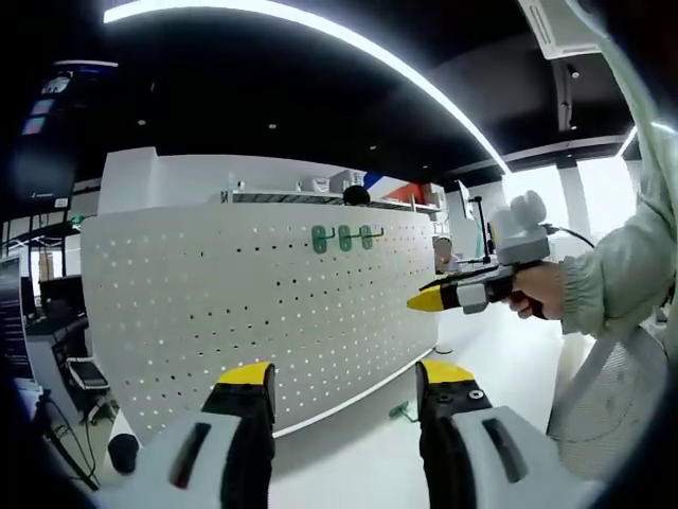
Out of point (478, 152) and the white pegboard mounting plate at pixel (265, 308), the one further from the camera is point (478, 152).
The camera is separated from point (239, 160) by 2554 mm.
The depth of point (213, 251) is 253 mm.
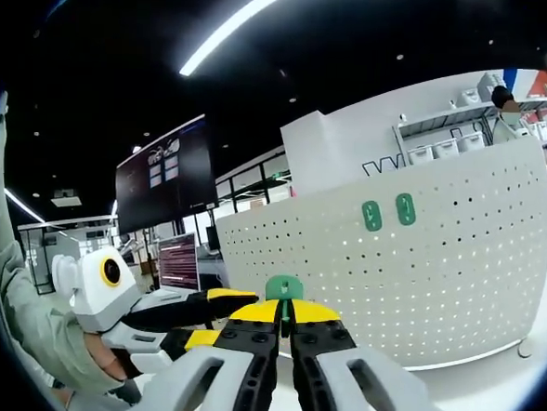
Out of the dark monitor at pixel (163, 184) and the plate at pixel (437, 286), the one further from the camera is the dark monitor.
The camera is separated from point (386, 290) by 245 mm.
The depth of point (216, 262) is 2583 mm.
